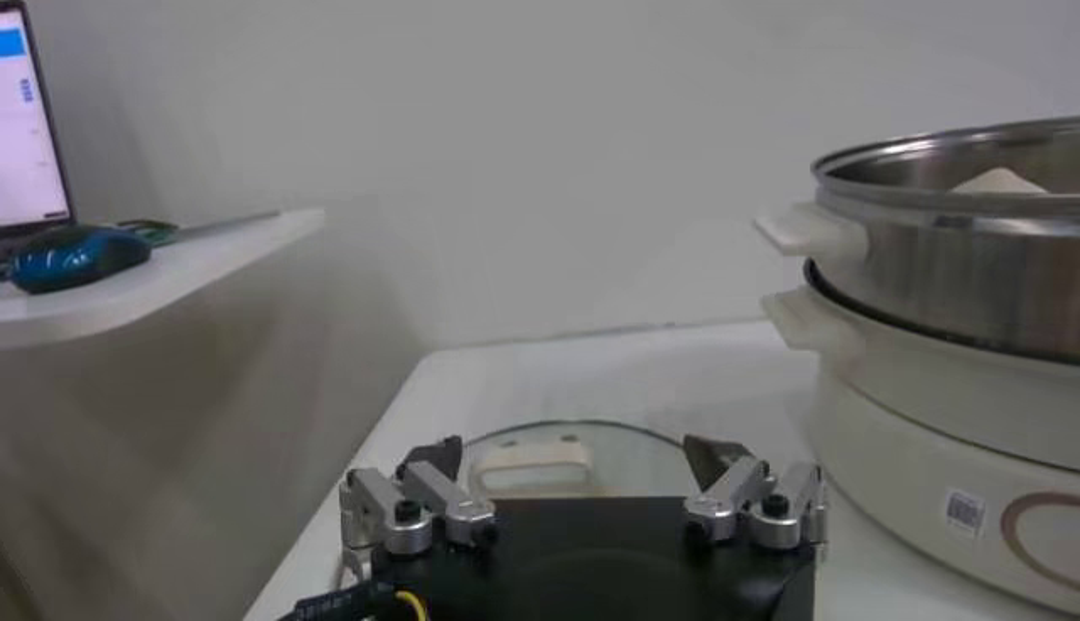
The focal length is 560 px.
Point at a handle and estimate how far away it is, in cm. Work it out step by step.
Position in the image: (807, 232)
Endpoints: (760, 232), (866, 232)
Size in the image = 866 - 760 = 106 px
Actual size ≈ 5.8 cm
Depth = focal length * actual size / size in the image = 560 * 5.8 / 106 = 30.6 cm
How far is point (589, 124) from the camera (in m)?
0.62
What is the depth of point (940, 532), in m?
0.30
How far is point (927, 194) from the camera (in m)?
0.26
